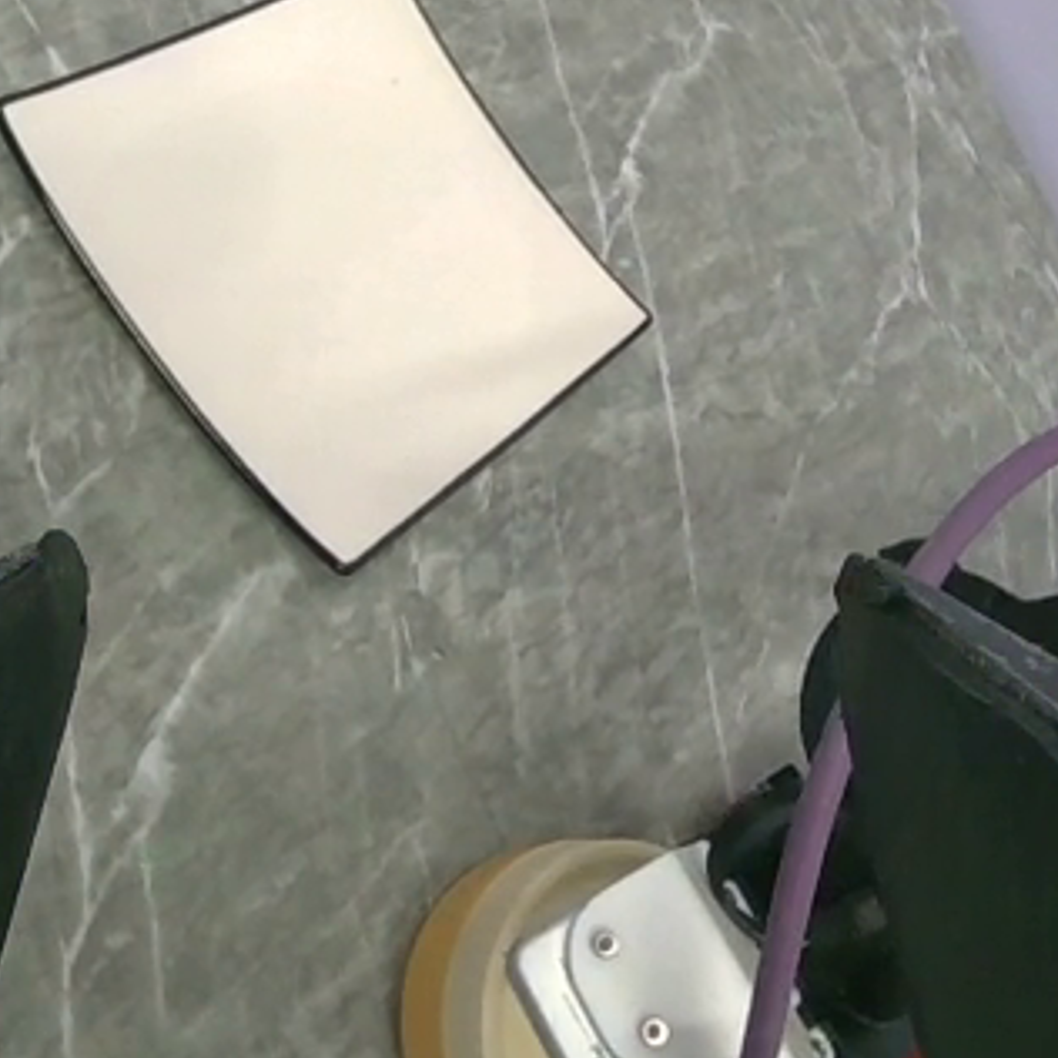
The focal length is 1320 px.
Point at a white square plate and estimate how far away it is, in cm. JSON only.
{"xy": [286, 182], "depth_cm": 54.1}
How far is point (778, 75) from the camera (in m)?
0.771
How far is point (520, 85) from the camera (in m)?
0.652
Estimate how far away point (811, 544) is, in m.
0.655
